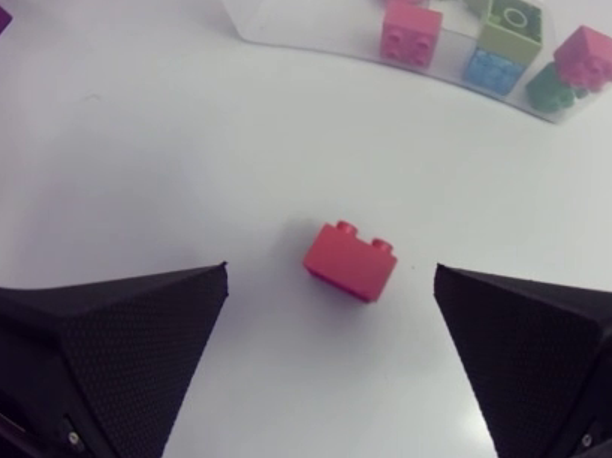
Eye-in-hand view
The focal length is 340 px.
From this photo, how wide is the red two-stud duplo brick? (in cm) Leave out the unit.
2.0
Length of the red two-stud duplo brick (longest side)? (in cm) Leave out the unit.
3.2
